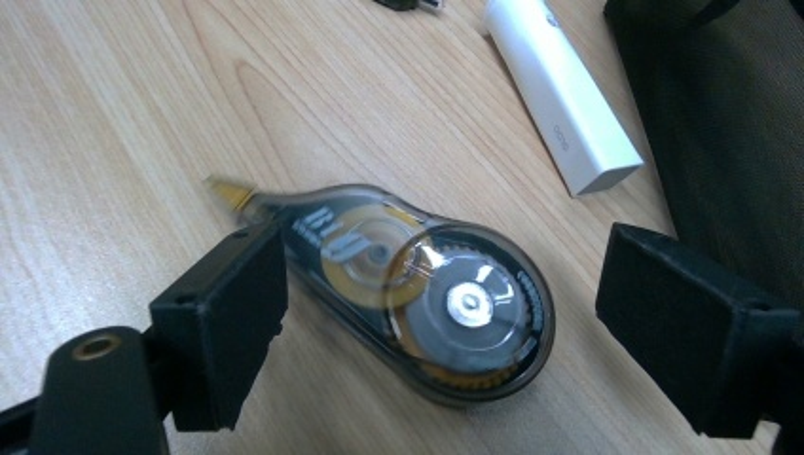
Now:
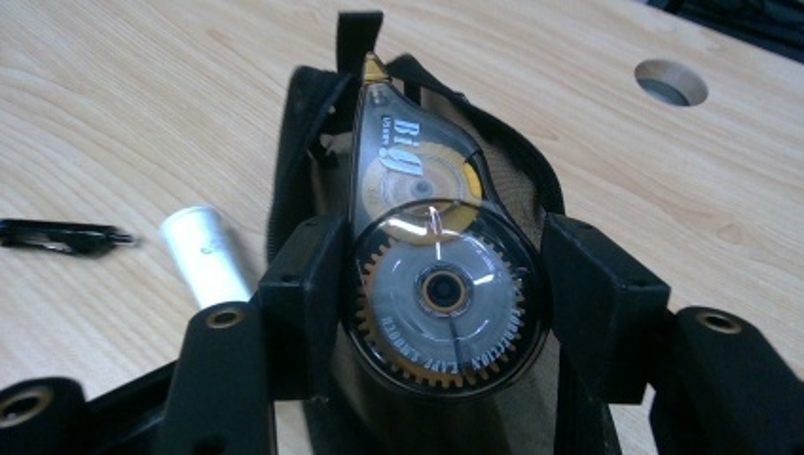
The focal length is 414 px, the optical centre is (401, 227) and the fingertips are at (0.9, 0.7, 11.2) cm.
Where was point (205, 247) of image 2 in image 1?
[550, 19]
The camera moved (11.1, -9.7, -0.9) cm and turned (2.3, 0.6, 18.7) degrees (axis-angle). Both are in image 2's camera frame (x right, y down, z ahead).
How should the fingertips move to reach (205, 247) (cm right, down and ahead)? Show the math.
Same point in image 1: (550, 19)
Lens distortion: small
Without the rotation = (550, 19) rotated by (-2.3, -0.6, -18.7) degrees = (472, 5)
Parallax in x = 472 - 205 = 267 px
Pixels from centre = 472 - 401 = 71 px
Depth = (focal length × move right - pixels from centre × move ahead) / parallax = (414 × 11.1 - 71 × (-0.9)) / 267 = (4595.4 - (-63.9)) / 267 = 4659.3 / 267 = 17.5 cm
Right of the camera = (x - centre x) × depth / focal length = (205 - 401) × 17.5 / 414 = -8.3 cm
Down from the camera = (y - centre y) × depth / focal length = (247 - 227) × 17.5 / 414 = 0.8 cm
From the fingertips = (right, down, depth) - fingertips = (-8.3, 0.8, 17.5) - (0.9, 0.7, 11.2) = (-9.2, 0.1, 6.3) cm
Between the fingers? no
